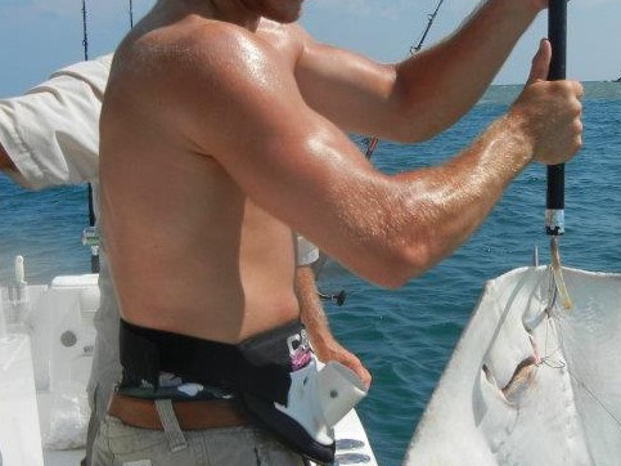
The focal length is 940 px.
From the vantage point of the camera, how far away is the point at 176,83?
138cm

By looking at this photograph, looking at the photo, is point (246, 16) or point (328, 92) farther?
point (328, 92)

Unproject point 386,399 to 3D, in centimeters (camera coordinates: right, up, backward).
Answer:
(47, -104, -582)

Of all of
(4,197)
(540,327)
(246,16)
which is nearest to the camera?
(246,16)

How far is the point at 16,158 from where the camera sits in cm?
189

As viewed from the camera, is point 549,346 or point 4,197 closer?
point 549,346

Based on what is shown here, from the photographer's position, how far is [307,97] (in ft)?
6.94

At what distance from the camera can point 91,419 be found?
71.6 inches

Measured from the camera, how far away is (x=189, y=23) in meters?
1.42

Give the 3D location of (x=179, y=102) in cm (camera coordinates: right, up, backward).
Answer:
(-18, 18, -138)

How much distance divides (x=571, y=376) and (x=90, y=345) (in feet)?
6.62

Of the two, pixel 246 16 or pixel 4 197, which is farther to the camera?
pixel 4 197

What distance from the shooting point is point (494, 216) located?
42.5 feet

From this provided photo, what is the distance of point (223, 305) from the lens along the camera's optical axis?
1551 mm

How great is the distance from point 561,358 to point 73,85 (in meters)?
1.16

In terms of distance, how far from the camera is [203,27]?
4.60 feet

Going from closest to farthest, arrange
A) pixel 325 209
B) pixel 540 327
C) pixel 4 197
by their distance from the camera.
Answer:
pixel 325 209 → pixel 540 327 → pixel 4 197

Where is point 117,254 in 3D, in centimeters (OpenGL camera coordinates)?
(-31, -4, -158)

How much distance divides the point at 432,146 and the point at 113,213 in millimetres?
20571

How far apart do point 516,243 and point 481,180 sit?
31.2 feet

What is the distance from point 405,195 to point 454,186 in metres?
0.10

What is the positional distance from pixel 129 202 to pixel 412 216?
0.44 metres

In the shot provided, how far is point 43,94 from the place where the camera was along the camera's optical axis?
1.98m
